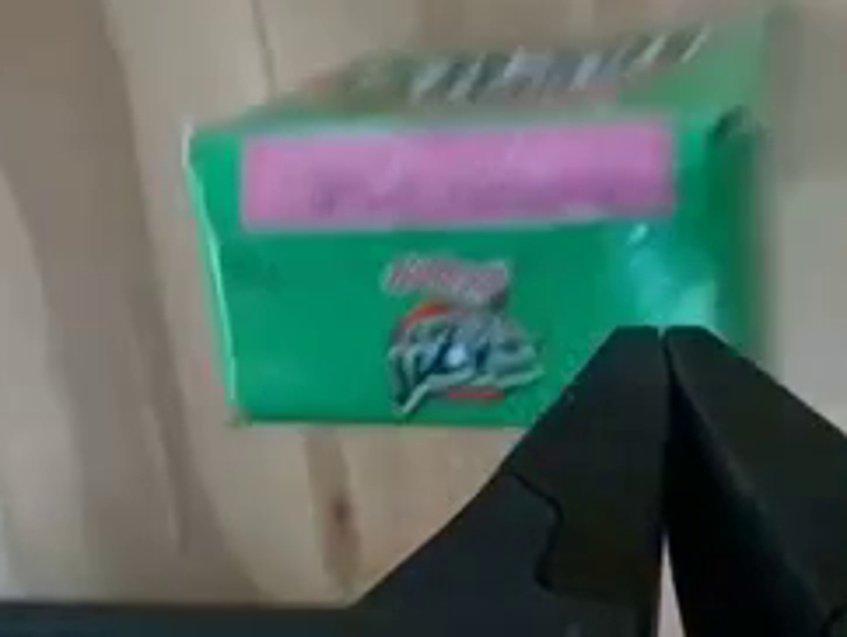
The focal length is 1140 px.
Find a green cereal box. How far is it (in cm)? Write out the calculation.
Position in the image: (470, 208)
Endpoints: (209, 267), (755, 205)
Size in the image = sqrt((755 - 209)**2 + (267 - 205)**2) = 550 px
True size ~ 7.1 cm
Distance from the camera = focal length * true size / size in the image = 1140 * 7.1 / 550 = 14.7 cm
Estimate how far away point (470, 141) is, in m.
0.14
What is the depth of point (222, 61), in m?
0.28
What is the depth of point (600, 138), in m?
0.13
